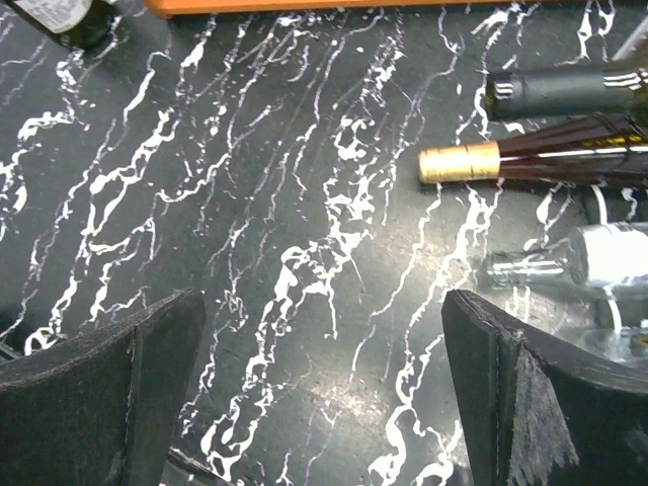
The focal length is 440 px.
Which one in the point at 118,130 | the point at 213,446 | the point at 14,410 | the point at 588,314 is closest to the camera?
the point at 14,410

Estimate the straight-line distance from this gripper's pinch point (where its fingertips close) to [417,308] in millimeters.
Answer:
247

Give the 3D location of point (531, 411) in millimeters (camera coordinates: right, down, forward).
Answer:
(40, 32, 81)

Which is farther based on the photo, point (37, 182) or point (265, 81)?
point (37, 182)

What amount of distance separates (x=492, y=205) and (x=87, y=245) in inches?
15.37

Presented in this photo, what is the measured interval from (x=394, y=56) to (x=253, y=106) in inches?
5.65

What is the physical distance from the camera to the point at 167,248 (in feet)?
1.41

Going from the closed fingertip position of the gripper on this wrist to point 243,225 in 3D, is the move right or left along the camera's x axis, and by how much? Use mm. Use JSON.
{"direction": "left", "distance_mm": 75}

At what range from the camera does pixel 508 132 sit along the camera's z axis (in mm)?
385

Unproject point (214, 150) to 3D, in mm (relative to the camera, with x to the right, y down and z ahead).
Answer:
(-106, -90, 434)

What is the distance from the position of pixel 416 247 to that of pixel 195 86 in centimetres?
27.2

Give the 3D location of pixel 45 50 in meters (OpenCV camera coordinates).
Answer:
(-0.300, -0.208, 0.487)

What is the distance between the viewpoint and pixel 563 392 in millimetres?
70

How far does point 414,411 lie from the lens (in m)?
0.37

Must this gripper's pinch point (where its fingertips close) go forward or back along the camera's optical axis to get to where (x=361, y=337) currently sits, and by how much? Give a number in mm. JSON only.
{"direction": "forward", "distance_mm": 236}

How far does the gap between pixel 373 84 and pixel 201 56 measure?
0.18 metres

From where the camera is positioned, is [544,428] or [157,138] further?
[157,138]

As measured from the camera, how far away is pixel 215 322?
412 millimetres

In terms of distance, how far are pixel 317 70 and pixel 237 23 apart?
0.10 m

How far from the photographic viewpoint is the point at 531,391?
8.1 centimetres

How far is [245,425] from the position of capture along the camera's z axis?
1.293 feet

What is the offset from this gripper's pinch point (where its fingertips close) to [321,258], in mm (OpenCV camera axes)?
(-2, -5, 252)

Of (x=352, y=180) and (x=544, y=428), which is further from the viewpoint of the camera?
(x=352, y=180)

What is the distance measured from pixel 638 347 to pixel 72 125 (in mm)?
545

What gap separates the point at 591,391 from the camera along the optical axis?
6.3 cm

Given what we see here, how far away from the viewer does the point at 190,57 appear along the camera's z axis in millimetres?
453

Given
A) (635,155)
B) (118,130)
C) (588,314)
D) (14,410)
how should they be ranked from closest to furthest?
(14,410)
(635,155)
(588,314)
(118,130)
